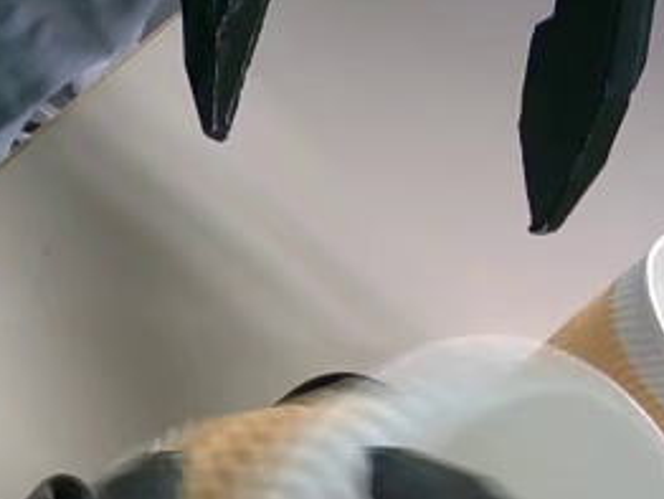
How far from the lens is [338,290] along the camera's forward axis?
0.38 m

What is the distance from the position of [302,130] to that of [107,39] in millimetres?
420

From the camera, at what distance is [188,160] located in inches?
14.67

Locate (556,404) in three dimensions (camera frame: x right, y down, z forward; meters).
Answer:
(0.033, 0.023, 0.152)

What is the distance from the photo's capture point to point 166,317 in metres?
0.33

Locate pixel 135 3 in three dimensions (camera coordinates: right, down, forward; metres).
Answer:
(-0.148, -0.184, 0.764)

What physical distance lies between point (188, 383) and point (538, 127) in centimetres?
14.8

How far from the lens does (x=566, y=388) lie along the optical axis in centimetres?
15.2

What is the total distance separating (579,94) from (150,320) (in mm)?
164

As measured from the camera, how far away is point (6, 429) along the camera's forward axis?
27.8 centimetres

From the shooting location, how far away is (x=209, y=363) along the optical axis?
0.33 m

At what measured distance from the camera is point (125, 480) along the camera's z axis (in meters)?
0.09

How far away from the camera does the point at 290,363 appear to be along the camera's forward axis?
1.153 ft

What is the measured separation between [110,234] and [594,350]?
6.97 inches

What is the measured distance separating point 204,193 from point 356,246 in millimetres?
66

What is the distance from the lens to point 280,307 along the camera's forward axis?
361 millimetres

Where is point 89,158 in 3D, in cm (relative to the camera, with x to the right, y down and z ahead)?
(-8.5, -3.2, 34.8)
